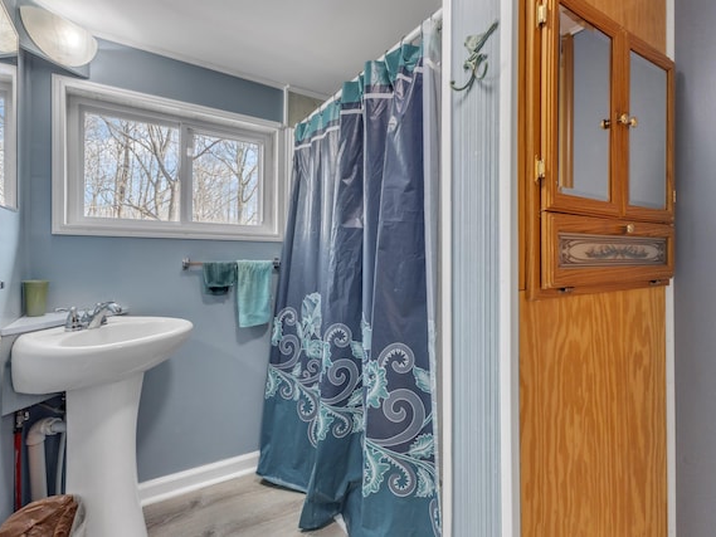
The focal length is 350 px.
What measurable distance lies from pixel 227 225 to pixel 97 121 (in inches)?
29.8

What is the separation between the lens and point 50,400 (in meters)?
1.42

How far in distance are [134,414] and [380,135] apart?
4.64 feet

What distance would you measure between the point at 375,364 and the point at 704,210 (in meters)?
1.07

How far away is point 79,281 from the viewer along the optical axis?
1.50m

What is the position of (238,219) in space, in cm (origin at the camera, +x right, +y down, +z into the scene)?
(-70, -29, 202)

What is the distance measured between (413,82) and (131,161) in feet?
4.69

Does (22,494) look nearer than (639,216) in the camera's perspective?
No

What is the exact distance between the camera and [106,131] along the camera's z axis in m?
1.65

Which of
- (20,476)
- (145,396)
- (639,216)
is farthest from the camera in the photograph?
(145,396)

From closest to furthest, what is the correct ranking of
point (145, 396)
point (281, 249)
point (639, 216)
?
point (639, 216)
point (145, 396)
point (281, 249)

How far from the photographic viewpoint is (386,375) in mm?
1228

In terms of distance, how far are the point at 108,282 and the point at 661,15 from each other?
2.25 meters

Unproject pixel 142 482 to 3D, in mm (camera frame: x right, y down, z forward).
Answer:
(-1043, 1034, 1655)

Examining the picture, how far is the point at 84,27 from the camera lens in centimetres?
150

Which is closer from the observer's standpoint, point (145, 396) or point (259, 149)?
point (145, 396)

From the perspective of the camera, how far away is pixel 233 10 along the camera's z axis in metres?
1.41

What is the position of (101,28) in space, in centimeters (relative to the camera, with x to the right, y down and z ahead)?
(-113, -106, 150)

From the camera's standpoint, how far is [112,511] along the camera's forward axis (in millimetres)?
1225

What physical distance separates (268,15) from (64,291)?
1456mm

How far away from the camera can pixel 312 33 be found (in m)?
1.56

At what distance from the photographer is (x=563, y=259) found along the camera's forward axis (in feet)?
2.45

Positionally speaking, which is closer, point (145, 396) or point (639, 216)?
point (639, 216)
